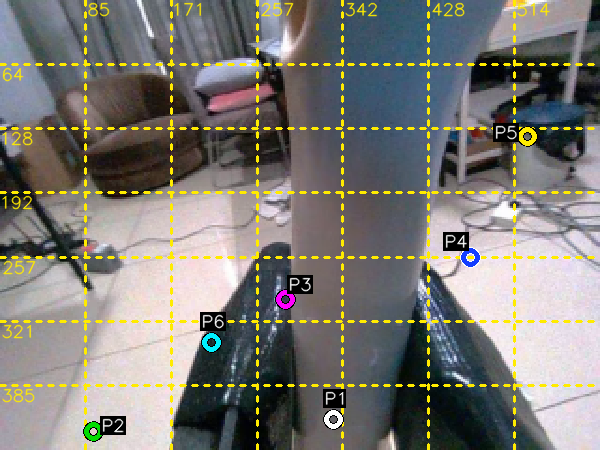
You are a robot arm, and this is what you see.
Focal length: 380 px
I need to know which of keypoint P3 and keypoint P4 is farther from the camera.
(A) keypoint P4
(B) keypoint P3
(A) keypoint P4

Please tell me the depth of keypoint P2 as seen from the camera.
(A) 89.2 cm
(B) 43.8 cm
(A) 89.2 cm

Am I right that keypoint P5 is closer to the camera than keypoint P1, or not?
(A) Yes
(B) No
(B) No

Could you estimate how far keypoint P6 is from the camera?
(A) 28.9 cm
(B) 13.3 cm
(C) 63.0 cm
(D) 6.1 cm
(D) 6.1 cm

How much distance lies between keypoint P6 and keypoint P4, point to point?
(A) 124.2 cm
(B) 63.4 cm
(A) 124.2 cm

